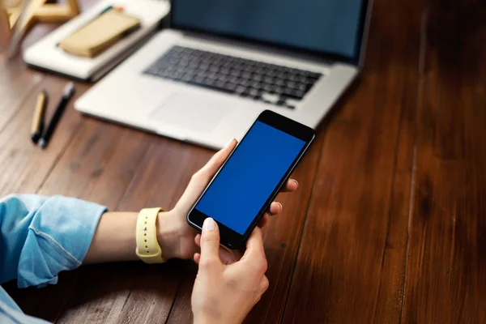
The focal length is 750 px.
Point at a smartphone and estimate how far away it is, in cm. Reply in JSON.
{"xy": [252, 176], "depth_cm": 79.3}
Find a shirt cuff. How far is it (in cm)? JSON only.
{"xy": [57, 239], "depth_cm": 79.4}
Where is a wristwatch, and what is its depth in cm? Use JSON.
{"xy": [148, 236], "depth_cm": 80.7}
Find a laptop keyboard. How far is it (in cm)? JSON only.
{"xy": [235, 75], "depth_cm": 101.6}
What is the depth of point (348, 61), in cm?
100.2
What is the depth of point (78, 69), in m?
1.041
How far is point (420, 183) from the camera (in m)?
0.885
